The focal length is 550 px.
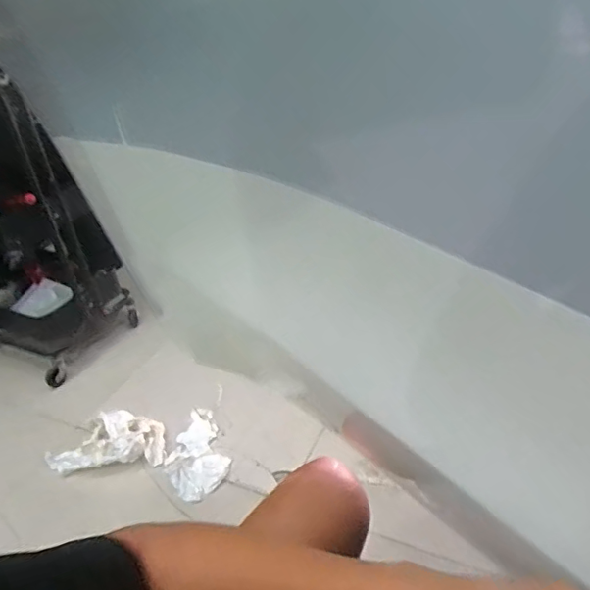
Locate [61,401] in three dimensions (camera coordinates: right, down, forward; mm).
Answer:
(-682, 310, 1594)

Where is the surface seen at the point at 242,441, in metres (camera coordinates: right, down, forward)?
(-0.139, 0.389, 1.448)

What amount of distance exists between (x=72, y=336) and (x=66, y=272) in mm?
209

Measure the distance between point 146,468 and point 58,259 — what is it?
800 mm

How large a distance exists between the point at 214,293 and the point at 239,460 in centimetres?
46.9

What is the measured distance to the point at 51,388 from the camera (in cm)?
162.5

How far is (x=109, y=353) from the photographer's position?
5.736 ft

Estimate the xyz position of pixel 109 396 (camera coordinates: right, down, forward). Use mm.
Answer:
(-545, 298, 1603)

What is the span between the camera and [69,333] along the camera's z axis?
5.719 ft

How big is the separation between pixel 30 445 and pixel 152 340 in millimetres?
433

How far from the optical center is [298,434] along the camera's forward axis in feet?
4.540

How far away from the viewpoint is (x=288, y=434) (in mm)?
1396

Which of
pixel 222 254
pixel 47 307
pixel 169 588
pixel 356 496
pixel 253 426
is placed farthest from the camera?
pixel 47 307

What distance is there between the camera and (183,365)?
4.834ft

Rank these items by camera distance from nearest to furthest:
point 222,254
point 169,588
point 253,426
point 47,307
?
point 169,588 → point 222,254 → point 253,426 → point 47,307

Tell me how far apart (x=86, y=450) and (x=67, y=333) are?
549 mm

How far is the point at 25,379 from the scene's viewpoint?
1691 millimetres

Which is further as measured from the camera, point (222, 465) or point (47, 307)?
point (47, 307)

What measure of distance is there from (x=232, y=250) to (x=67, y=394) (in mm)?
953

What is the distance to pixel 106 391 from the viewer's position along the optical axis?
1.615m

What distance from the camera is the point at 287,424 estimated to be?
139.0cm

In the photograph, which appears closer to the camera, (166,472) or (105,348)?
(166,472)

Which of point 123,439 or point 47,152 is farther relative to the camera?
point 47,152
